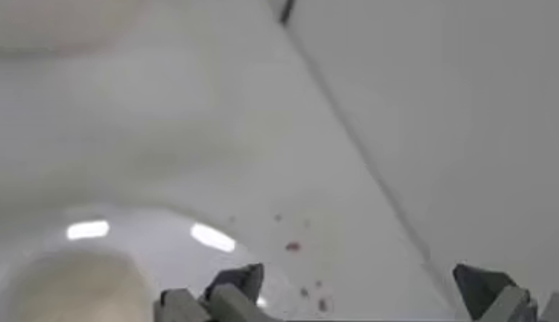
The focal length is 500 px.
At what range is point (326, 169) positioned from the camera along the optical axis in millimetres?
492

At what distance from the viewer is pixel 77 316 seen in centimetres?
32.3

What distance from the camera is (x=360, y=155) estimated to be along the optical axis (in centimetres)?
52.4

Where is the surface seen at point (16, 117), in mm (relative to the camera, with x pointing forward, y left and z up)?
(368, 180, 30)

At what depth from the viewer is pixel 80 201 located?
0.350 metres

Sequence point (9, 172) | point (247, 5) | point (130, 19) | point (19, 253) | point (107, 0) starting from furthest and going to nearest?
1. point (247, 5)
2. point (130, 19)
3. point (107, 0)
4. point (9, 172)
5. point (19, 253)

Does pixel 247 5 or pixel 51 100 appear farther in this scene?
pixel 247 5

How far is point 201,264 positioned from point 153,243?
38 mm

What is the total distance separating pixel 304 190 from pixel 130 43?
198 mm

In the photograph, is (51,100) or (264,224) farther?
(264,224)

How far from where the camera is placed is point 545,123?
16.69 inches

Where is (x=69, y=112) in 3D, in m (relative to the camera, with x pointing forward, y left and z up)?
(0.390, 0.153, 0.036)

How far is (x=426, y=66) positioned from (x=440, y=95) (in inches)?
1.34

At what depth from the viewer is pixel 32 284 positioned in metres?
0.317

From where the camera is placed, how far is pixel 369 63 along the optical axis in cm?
56.4

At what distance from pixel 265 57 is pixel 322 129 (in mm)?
95

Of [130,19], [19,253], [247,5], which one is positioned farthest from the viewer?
[247,5]

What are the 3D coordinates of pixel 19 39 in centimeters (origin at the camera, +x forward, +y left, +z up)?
(39.7, 19.3, 9.1)

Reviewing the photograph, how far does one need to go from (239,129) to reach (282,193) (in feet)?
0.230

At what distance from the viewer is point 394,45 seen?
1.752 ft

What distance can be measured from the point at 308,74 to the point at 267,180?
15.0cm

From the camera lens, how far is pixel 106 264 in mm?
344

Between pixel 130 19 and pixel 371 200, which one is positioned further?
pixel 371 200
